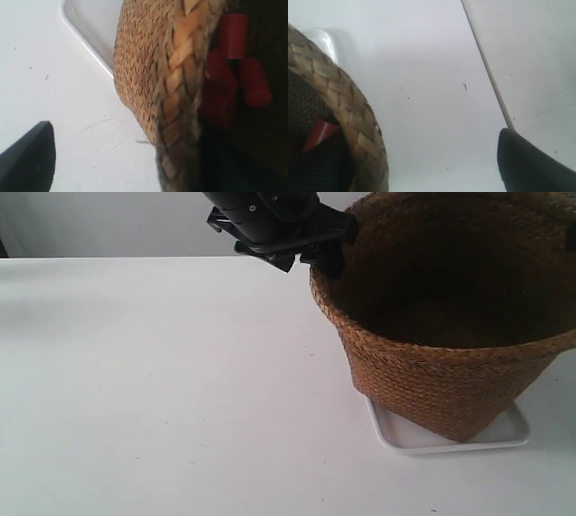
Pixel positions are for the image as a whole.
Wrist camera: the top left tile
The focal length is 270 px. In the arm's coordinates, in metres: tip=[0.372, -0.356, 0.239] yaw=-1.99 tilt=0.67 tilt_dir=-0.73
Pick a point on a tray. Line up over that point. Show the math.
Tray: pixel (90, 12)
Going straight down, the gripper lands at: (75, 143)
Gap right in the image ≈ 0.013 m
Gap up in the image ≈ 0.170 m
Image right, in the arm's axes = (cos(yaw), sin(yaw)) = (cos(-1.99), sin(-1.99)) = (-0.407, -0.913)
Image up, in the arm's axes = (-sin(yaw), cos(yaw)) = (0.913, -0.407)
Move = gap right · image right + gap up · image up = 0.013 · (-0.407, -0.913) + 0.170 · (0.913, -0.407) = (0.150, -0.081) m
Goal = tip + move = (0.372, -0.356) + (0.150, -0.081) = (0.522, -0.437) m
Length of the move = √(0.150² + (-0.081)²) = 0.170 m
Lined up before moving (within 0.02 m)? 0.170 ≥ 0.02, so no
